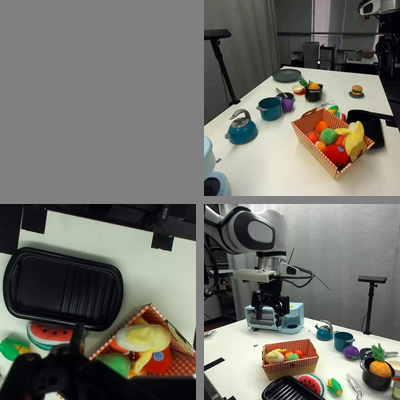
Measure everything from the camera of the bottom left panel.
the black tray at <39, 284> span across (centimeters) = 15.4
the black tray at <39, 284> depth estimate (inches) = 17.9
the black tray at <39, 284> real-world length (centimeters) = 25.9
